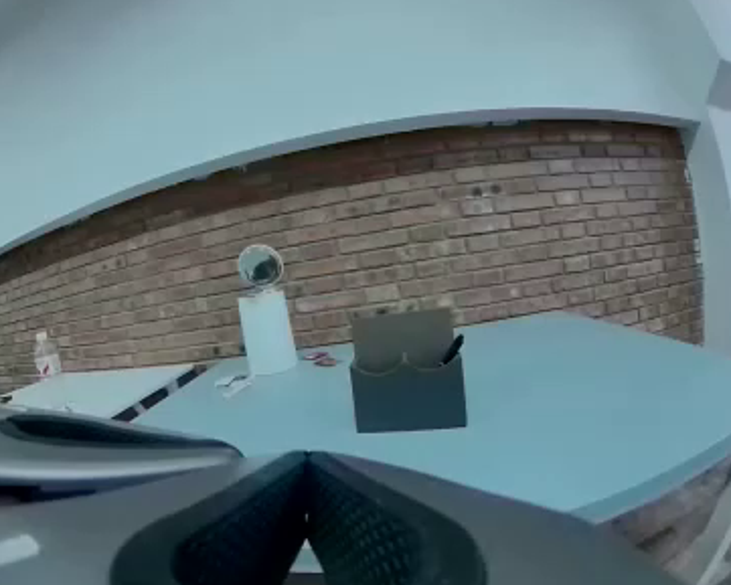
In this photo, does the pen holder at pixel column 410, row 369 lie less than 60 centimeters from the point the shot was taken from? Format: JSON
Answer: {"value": true}
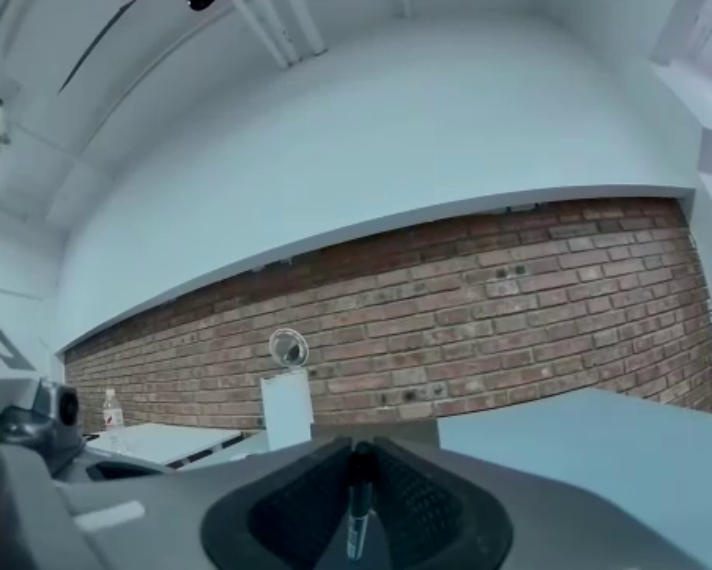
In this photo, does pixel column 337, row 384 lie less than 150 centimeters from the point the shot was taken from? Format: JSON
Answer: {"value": true}
